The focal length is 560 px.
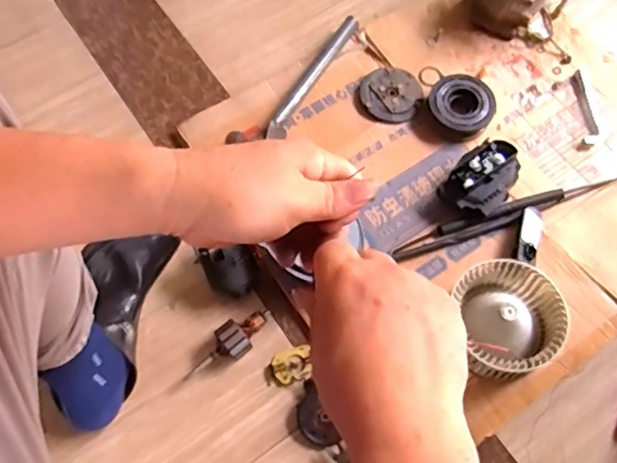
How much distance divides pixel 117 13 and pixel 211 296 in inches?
22.97

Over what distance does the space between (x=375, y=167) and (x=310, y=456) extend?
1.411 feet

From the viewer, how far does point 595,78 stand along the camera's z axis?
955 mm

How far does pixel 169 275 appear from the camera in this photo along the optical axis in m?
0.804

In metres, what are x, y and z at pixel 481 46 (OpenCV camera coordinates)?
(0.304, -0.325, 0.982)

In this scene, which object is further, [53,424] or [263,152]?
[53,424]

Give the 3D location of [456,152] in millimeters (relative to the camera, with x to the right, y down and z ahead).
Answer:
(233, -125, 882)

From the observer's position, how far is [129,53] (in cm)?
98.1

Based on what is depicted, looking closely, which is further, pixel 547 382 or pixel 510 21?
pixel 510 21

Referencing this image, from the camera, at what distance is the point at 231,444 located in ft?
2.362

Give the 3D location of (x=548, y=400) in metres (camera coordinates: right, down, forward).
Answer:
(0.321, 0.226, 0.745)

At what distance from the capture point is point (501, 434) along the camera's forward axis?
733 millimetres

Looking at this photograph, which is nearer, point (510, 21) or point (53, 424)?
point (53, 424)

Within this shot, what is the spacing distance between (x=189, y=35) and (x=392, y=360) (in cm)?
88.5

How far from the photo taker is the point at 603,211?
839 millimetres

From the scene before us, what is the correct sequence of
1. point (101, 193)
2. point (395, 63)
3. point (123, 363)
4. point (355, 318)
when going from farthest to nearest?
1. point (395, 63)
2. point (123, 363)
3. point (101, 193)
4. point (355, 318)

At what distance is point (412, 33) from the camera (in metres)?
0.984

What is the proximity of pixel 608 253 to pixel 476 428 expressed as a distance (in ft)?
1.058

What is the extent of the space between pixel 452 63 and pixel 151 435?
29.55 inches

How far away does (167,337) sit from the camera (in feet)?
2.550

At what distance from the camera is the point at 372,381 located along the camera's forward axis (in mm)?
260

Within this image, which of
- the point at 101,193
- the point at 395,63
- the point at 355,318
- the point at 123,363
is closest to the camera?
the point at 355,318

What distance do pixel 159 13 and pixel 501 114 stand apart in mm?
642
